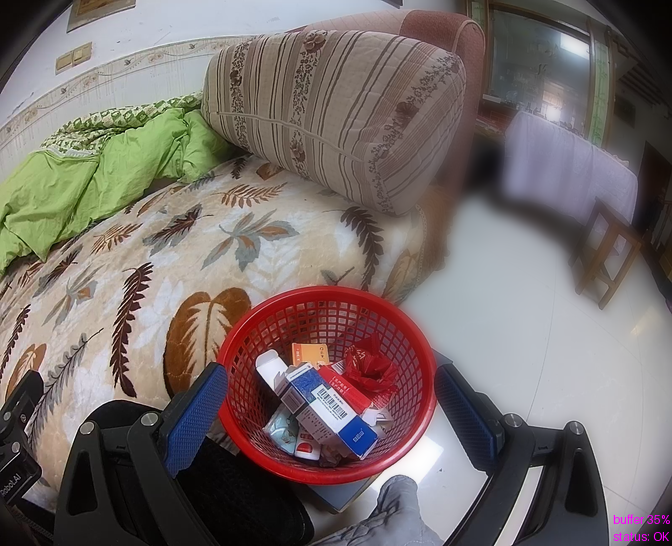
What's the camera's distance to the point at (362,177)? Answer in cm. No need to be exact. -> 38cm
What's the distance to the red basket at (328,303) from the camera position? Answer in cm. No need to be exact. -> 30cm
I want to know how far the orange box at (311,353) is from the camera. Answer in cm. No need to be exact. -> 31cm
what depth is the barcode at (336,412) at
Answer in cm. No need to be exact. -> 23cm
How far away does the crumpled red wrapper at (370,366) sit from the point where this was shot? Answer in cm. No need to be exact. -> 28cm
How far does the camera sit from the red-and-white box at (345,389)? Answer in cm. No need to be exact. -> 25cm
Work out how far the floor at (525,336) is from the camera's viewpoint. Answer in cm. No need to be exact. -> 76cm
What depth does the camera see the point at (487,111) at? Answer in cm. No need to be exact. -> 185cm
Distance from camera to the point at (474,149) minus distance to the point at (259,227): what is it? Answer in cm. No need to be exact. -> 85cm
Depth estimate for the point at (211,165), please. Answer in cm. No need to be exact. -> 65cm
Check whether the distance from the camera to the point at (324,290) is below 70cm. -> Yes
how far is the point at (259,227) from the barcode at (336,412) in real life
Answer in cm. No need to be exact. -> 31cm
